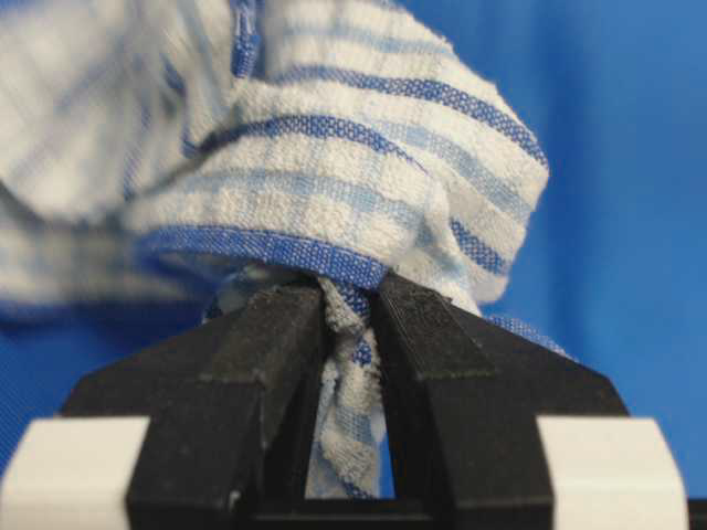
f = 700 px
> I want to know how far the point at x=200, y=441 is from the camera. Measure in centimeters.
7.9 cm
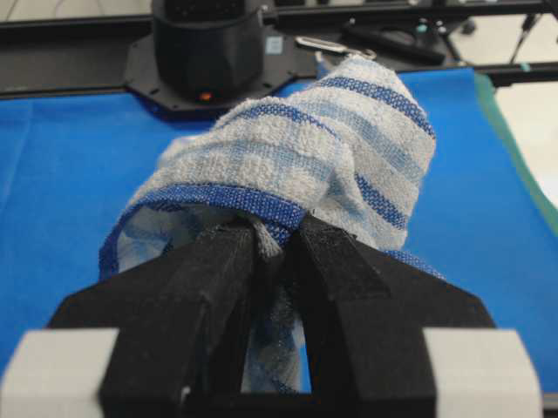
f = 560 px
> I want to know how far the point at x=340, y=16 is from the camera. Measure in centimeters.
79.4 cm
